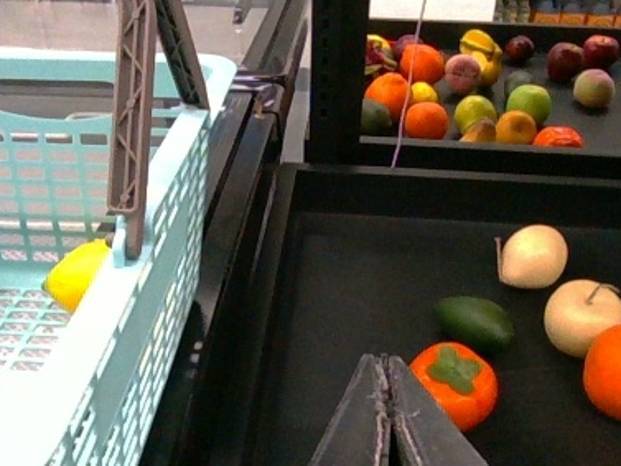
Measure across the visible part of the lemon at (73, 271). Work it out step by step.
Actual size ≈ 5.0 cm
Endpoints: (56, 300), (92, 241)
Apparent size = sqrt((92 - 56)^2 + (300 - 241)^2) = 69 px
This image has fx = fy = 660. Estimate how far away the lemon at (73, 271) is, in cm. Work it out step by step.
Distance = focal length * actual size / apparent size = 660 * 5.0 / 69 = 47.8 cm
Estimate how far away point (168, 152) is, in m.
0.312
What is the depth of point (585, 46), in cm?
152.2
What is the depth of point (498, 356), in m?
0.702
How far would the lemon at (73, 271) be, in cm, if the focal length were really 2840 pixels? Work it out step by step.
Distance = focal length * actual size / apparent size = 2840 * 5.0 / 69 = 205.8 cm
